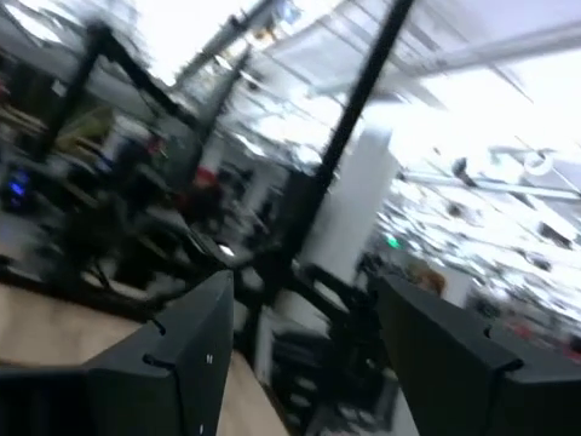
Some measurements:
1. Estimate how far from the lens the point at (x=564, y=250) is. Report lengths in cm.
451.6 cm
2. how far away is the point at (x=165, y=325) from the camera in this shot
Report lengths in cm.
7.1 cm
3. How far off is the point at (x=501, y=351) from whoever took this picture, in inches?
2.6 in
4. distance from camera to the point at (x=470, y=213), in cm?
461.0 cm
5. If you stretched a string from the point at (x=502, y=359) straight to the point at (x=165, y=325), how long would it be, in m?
0.058 m
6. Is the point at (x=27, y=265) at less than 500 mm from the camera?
no
